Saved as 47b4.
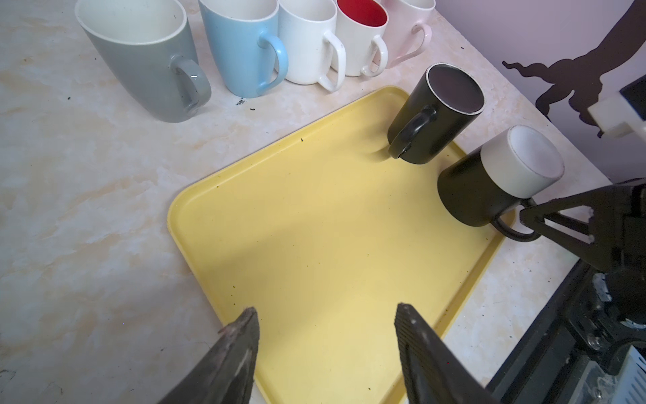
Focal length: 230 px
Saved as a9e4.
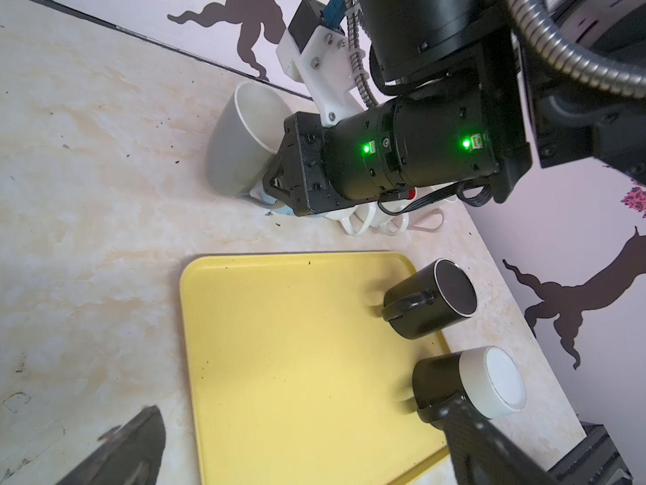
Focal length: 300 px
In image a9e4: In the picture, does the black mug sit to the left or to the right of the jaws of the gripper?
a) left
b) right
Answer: b
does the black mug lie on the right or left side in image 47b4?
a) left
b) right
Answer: b
